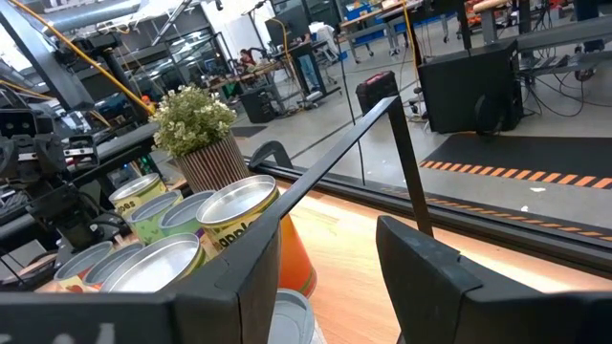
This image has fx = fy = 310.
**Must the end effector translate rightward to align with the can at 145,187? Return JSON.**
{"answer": false}

